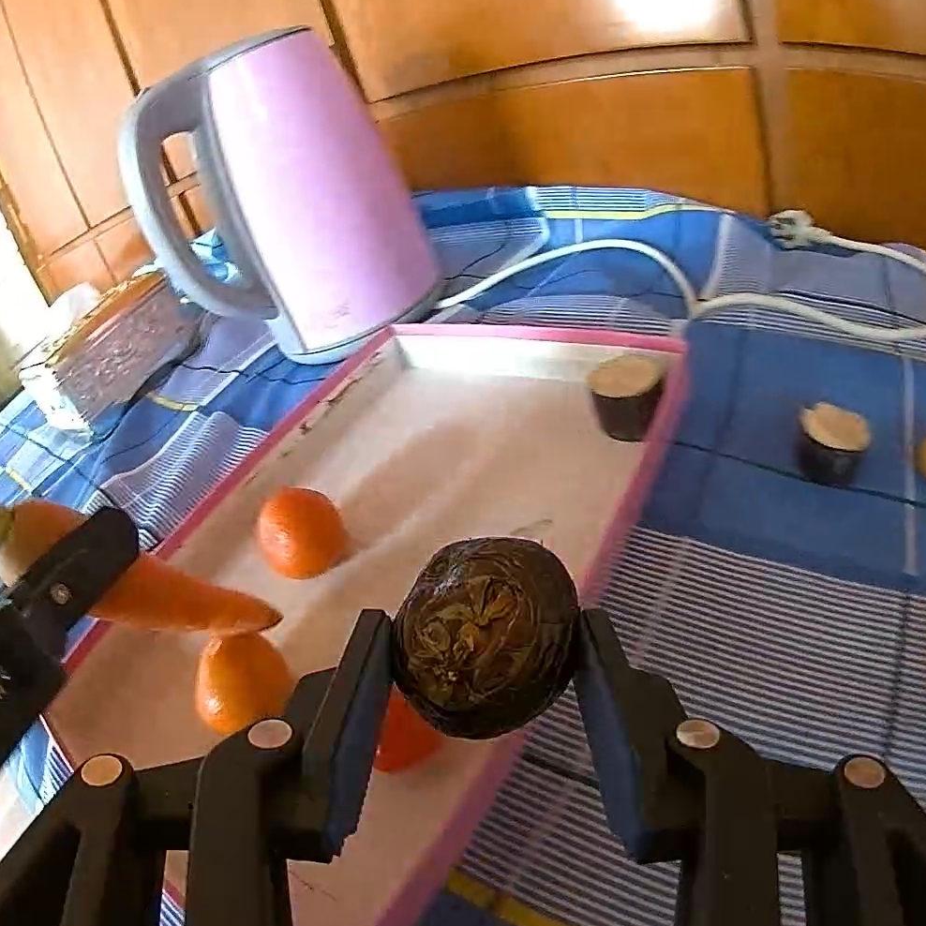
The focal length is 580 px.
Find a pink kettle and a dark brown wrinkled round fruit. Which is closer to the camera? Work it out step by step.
Pink kettle: at (297, 190), depth: about 33.1 cm
Dark brown wrinkled round fruit: at (485, 635), depth: about 10.5 cm
Depths: 10.5 < 33.1
Closer: dark brown wrinkled round fruit
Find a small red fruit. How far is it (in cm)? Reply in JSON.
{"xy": [405, 739], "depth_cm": 15.9}
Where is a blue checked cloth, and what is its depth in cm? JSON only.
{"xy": [822, 612], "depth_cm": 17.7}
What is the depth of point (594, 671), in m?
0.097
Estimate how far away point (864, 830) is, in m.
0.051
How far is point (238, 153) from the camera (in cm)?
30.7
